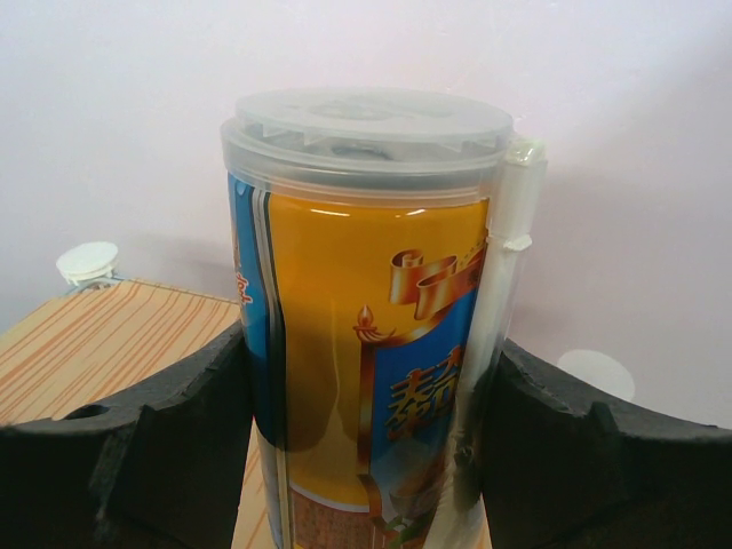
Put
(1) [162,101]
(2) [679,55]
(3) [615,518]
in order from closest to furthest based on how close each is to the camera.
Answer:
1. (3) [615,518]
2. (2) [679,55]
3. (1) [162,101]

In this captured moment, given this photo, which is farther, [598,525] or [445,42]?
[445,42]

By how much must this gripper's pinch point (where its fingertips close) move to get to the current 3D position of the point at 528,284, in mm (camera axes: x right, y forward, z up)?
(130, 209, 9)

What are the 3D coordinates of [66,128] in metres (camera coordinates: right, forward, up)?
(-0.252, 0.367, 0.121)

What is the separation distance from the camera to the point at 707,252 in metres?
0.309

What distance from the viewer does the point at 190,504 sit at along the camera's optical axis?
0.081 meters

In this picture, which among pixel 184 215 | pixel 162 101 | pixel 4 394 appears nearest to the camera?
pixel 4 394

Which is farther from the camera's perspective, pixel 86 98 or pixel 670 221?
pixel 86 98

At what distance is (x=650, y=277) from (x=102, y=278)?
382 millimetres

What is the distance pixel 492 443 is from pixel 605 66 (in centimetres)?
24.1

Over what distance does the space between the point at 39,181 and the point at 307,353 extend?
0.445 meters

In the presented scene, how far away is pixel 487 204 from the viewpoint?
82 millimetres

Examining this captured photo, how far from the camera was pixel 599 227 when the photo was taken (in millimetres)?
316

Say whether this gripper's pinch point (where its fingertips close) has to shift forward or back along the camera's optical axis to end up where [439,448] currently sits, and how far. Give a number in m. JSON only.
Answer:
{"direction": "back", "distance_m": 0.042}

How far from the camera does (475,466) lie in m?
0.122

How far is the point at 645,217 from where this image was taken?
30.4 centimetres

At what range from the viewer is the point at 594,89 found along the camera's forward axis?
265mm

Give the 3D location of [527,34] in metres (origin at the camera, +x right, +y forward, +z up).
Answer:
(0.091, 0.255, 0.138)

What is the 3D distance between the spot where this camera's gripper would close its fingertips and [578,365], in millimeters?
130

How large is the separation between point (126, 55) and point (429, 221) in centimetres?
33.8

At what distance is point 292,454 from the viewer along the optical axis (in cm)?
10.6

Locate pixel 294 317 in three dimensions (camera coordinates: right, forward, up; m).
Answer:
(-0.015, 0.089, -0.009)

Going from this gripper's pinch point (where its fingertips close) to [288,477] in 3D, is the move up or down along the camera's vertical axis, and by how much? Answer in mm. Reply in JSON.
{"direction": "down", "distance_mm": 34}

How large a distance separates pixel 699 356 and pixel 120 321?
0.429m

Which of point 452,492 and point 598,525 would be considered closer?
point 598,525

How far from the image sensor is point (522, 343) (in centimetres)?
40.0

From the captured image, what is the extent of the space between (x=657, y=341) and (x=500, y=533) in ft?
1.075
